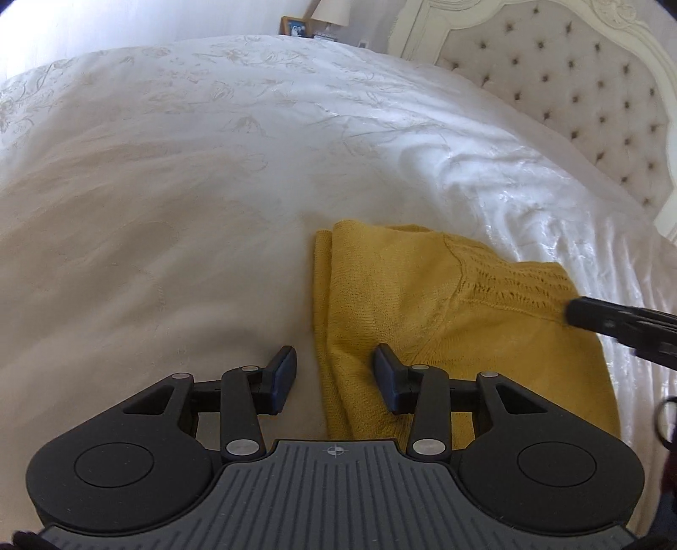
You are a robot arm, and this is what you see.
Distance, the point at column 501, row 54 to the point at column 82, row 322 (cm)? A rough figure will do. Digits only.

157

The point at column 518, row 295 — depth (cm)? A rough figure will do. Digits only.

18

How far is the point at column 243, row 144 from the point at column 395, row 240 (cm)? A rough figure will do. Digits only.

17

